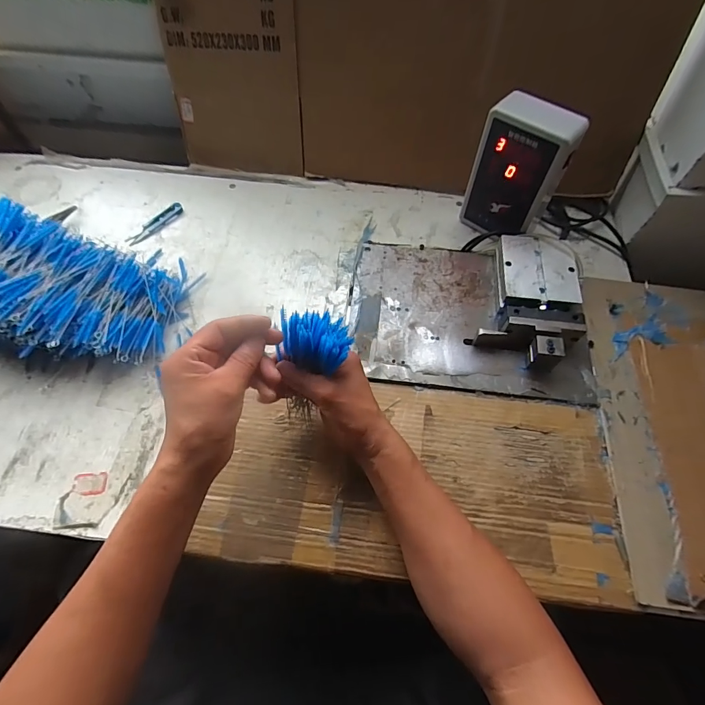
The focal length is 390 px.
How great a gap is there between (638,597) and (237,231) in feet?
2.27

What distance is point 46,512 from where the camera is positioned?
0.42 meters

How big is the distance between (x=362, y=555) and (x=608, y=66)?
0.70 m

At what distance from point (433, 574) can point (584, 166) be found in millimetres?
634

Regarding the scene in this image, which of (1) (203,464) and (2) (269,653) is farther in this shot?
(2) (269,653)

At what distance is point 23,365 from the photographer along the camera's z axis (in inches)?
20.16

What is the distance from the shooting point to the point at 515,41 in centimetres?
51.8

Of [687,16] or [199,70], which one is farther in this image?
[199,70]

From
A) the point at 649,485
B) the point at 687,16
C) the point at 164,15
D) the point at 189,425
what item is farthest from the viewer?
the point at 164,15

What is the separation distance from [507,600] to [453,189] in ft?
1.94

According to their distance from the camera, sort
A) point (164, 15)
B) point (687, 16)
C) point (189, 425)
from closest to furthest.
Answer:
point (189, 425)
point (687, 16)
point (164, 15)

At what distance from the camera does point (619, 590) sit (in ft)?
1.26

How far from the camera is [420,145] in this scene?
2.105ft

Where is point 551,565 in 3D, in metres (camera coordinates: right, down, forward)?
(0.202, 0.216, 0.395)

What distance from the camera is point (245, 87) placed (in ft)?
2.10

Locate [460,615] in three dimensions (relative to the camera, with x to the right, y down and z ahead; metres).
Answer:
(0.093, 0.228, 0.338)

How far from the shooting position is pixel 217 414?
31.2 centimetres

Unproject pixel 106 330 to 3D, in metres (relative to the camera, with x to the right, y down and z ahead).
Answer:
(-0.304, -0.027, 0.480)

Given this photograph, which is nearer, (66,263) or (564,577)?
(564,577)

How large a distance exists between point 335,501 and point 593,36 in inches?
26.01

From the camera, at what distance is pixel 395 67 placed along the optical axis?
580 millimetres

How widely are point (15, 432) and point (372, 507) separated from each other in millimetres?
436

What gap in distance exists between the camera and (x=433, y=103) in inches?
23.55
